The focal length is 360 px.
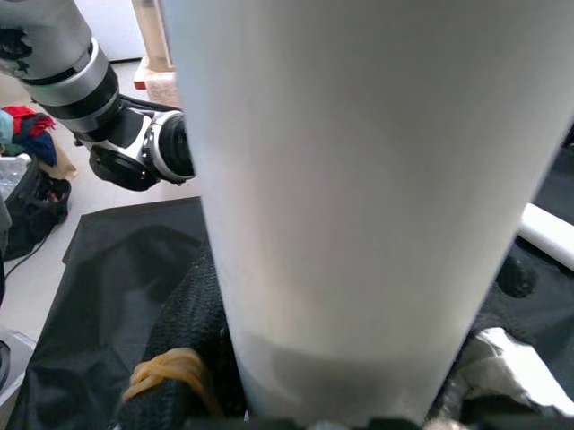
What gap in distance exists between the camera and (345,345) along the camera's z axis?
6.1 cm

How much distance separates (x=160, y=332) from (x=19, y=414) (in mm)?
285

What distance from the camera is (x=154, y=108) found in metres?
0.359

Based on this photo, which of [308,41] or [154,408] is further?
[154,408]

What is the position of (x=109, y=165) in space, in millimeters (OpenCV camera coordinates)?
(-160, -42, 331)

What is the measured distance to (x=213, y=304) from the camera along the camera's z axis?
66 mm

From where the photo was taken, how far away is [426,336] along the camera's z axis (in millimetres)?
62

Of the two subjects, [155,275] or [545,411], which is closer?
[545,411]

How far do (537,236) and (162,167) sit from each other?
1.185 feet

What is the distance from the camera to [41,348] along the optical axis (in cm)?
30.4

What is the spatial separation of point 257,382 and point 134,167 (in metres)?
0.307

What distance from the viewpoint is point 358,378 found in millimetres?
65

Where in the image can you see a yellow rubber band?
[171, 372]

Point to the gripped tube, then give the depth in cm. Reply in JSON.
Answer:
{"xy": [359, 178], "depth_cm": 4.5}

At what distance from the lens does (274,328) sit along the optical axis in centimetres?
6.3

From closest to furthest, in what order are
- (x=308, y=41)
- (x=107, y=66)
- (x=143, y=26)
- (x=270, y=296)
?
(x=308, y=41) → (x=270, y=296) → (x=107, y=66) → (x=143, y=26)

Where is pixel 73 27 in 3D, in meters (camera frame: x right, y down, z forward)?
(-0.153, -0.133, 0.261)

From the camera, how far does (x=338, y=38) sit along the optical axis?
3.8cm

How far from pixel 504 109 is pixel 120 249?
1.322ft
